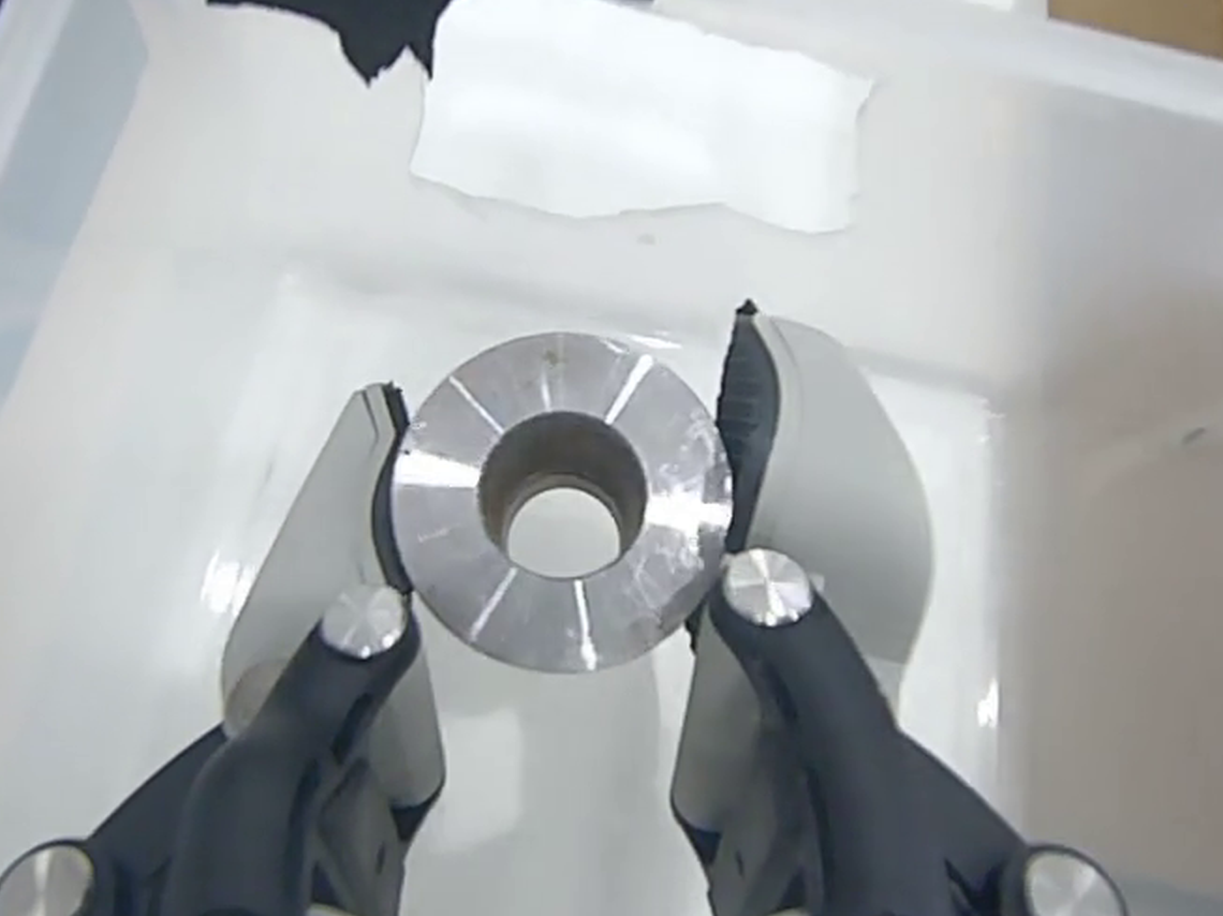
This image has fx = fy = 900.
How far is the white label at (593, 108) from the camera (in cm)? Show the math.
Real size ≈ 7.0 cm
Edge pixels: (435, 75), (856, 163)
Size in pixels = √((856 − 435)² + (163 − 75)²) = 430 px
Depth = focal length × real size / size in pixels = 900 × 7.0 / 430 = 14.7 cm
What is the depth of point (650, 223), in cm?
17.5
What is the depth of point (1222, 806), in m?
0.131
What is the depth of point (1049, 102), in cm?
12.8
